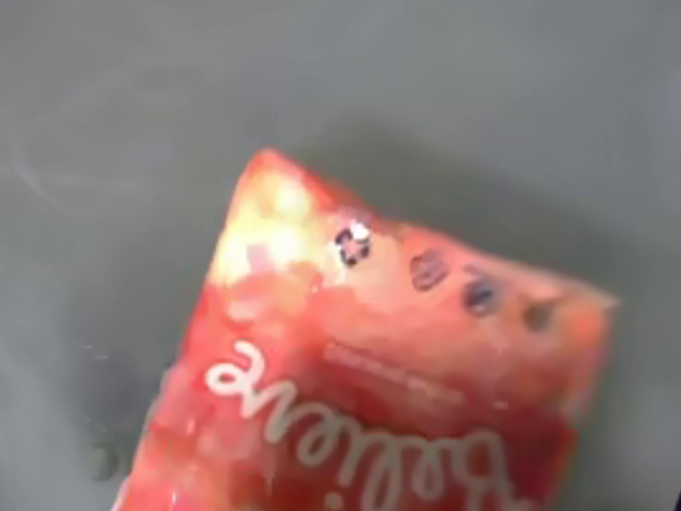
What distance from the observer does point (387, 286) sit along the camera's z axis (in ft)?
0.338

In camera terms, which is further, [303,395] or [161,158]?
[161,158]

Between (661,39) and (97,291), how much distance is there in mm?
100

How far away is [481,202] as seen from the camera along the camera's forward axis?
0.136m

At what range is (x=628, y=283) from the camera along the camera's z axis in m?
0.138

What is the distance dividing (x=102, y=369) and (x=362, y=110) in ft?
0.197

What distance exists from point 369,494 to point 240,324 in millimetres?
26

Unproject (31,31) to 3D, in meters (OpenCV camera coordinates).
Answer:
(-0.050, -0.036, 0.129)

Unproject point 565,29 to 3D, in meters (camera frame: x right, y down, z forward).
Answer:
(0.036, -0.036, 0.135)

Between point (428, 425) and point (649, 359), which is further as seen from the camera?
point (649, 359)

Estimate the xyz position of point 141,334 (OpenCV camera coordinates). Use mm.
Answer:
(-33, 13, 134)

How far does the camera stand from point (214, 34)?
0.431ft

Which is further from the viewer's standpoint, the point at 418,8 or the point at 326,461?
the point at 418,8

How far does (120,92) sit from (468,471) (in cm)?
7.8

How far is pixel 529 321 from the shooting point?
0.104 metres

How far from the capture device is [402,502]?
103mm

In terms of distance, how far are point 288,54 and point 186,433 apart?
0.206 ft

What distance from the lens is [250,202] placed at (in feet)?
0.344

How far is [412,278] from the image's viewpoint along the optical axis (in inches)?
4.06

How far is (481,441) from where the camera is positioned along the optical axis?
10.4 centimetres

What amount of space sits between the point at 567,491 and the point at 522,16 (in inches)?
3.04
